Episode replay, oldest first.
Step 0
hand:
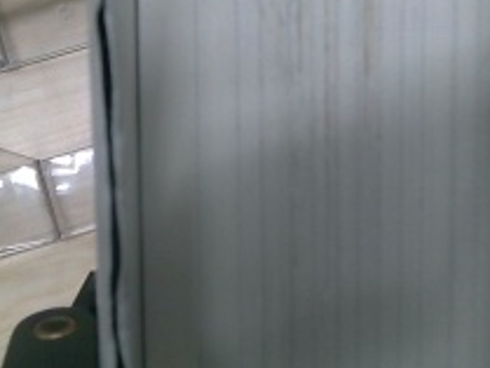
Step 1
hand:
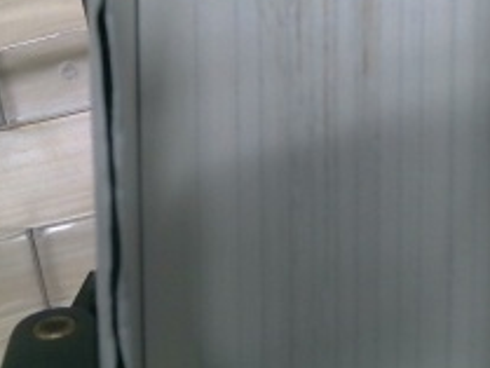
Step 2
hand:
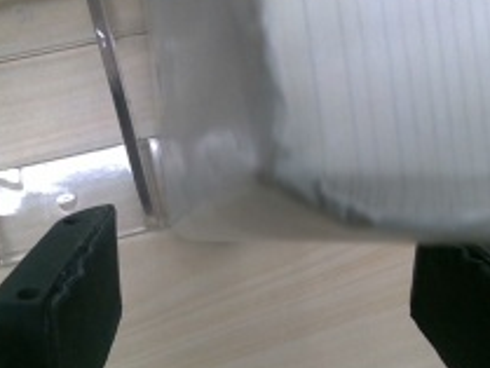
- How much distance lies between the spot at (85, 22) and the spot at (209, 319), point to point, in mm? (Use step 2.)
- Approximately 163mm.
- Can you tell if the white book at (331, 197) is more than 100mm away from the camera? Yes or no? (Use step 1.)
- No.
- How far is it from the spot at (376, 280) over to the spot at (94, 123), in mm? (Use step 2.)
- Approximately 167mm.
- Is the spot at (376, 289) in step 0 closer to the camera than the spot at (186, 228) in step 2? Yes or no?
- Yes.
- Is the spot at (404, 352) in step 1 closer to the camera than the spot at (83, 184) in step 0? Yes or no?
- Yes.
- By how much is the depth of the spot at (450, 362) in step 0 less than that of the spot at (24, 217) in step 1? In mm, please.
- 198mm.
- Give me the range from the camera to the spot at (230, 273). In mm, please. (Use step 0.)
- Approximately 60mm.
